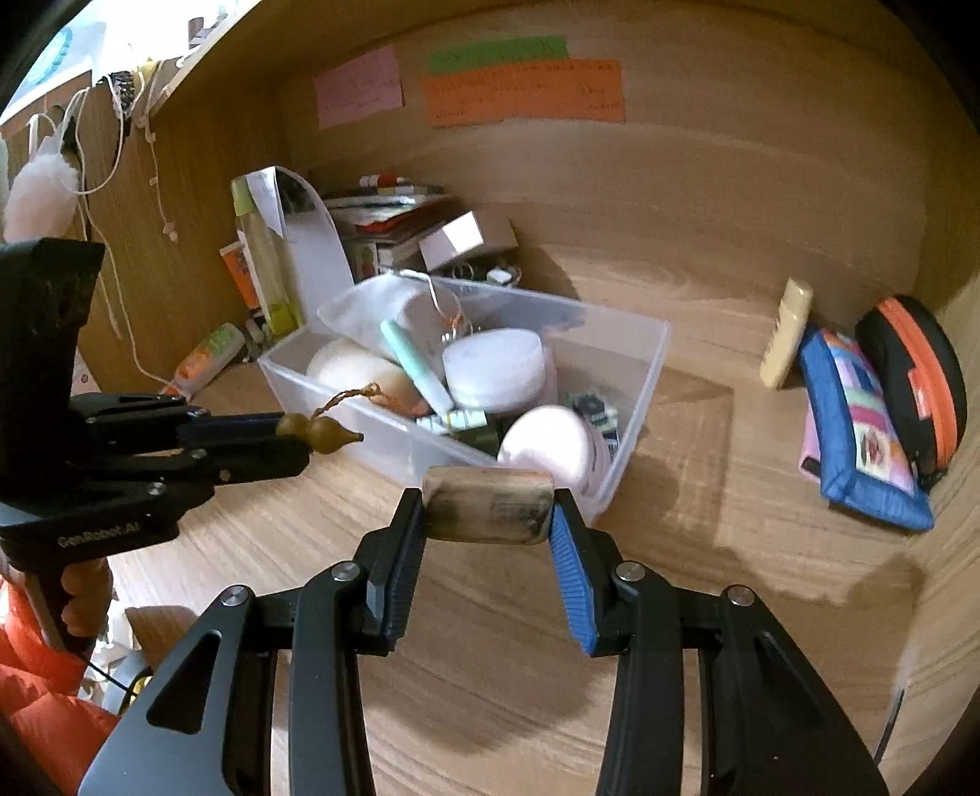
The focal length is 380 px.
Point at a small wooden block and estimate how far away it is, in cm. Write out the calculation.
Position in the image: (471, 504)
Edges: (424, 503), (551, 508)
Apparent size = √((551 − 424)² + (508 − 503)²) = 127 px
Real size ≈ 3.8 cm
Distance from the camera = focal length × real size ÷ apparent size = 380 × 3.8 ÷ 127 = 11.4 cm
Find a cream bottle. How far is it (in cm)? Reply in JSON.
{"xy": [797, 297], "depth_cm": 21.6}
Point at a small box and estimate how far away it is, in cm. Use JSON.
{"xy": [478, 233], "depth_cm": 31.6}
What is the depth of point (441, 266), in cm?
35.3
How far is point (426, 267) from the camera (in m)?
0.377
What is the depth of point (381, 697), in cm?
14.4
